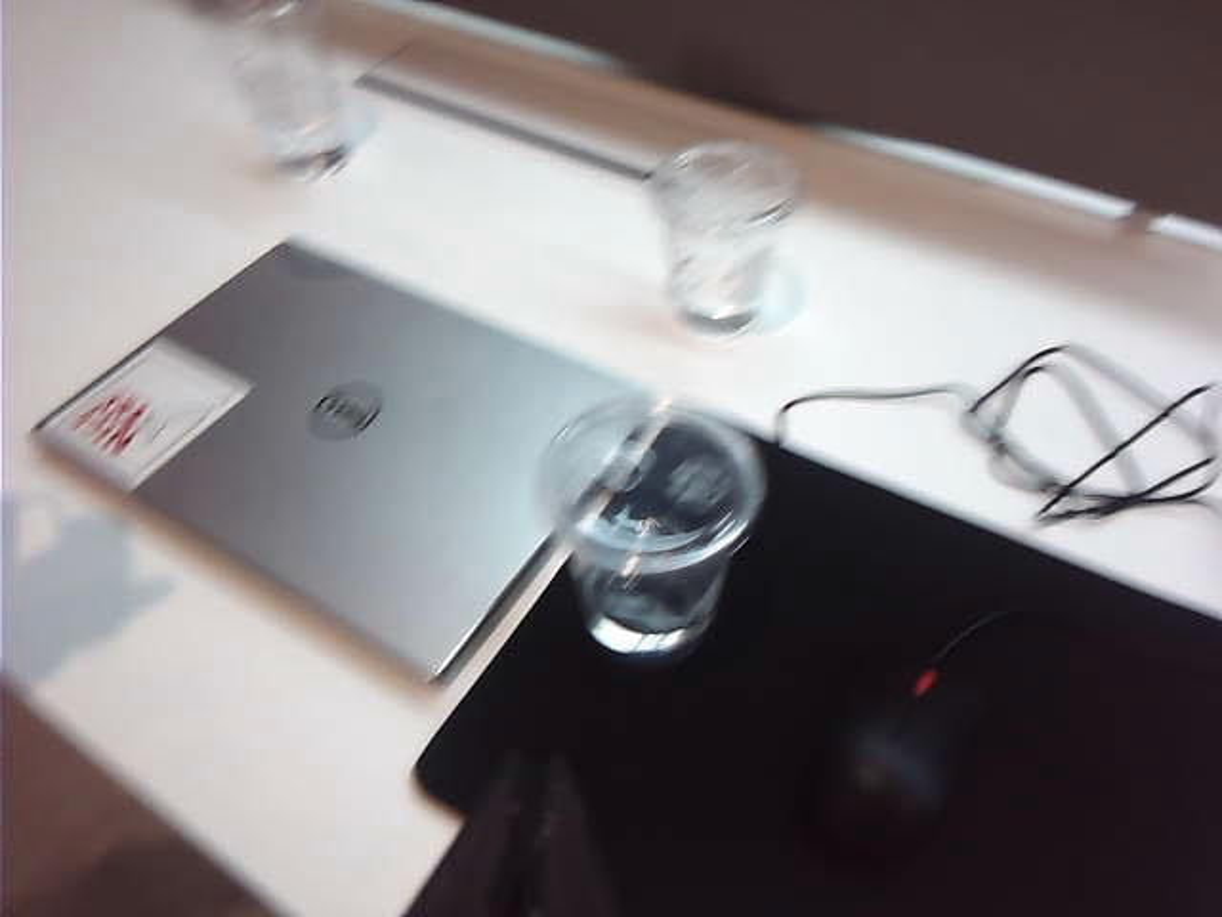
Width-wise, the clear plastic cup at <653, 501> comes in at 8.7 centimetres.
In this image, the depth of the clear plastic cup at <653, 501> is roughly 36.7 centimetres.
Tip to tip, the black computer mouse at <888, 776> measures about 9.6 centimetres.
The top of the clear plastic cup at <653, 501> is 12.8 centimetres above the table.
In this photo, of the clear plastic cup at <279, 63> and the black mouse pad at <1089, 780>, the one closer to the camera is the black mouse pad.
